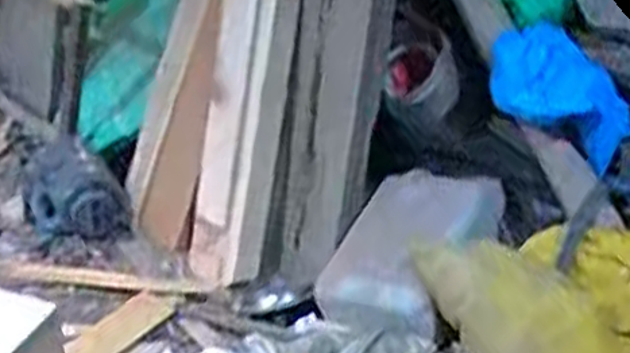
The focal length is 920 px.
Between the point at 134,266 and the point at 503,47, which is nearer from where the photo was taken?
the point at 503,47

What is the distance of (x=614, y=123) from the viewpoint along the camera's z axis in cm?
126.6

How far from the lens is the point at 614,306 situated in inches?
45.64

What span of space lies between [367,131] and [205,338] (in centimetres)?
42.3

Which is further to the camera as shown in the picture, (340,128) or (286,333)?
(340,128)

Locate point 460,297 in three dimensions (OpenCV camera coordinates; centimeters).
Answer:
(19.4, 16.1, 120.9)

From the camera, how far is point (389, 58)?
1.51 m

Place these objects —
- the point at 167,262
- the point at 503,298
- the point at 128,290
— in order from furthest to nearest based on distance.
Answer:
the point at 167,262 → the point at 128,290 → the point at 503,298

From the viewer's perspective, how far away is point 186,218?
1.65 meters

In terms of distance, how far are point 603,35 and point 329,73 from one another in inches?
17.18

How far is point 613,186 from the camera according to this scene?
4.159 ft

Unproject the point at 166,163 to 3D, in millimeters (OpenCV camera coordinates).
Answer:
(-284, -24, 1766)

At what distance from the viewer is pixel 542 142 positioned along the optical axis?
1293mm

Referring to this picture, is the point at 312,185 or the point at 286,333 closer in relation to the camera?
the point at 286,333

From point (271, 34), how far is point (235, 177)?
0.802ft

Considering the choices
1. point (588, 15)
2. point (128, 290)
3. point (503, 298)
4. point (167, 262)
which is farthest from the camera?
point (167, 262)

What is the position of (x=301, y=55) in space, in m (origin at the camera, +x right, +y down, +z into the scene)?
(-0.022, -0.198, 1.510)

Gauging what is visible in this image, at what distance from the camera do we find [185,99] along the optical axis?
1.79m

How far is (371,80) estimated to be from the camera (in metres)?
1.50

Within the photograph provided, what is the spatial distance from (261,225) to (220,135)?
0.553 ft

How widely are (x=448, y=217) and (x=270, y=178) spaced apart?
311mm

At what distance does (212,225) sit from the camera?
5.233 feet

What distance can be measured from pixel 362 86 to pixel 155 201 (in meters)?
0.50
